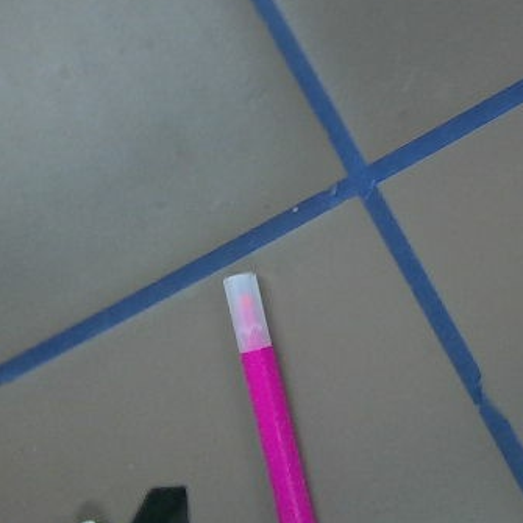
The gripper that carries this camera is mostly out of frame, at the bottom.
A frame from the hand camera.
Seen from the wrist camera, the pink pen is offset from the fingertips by 46 millimeters to the left.
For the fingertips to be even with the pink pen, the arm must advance 164 millimeters.
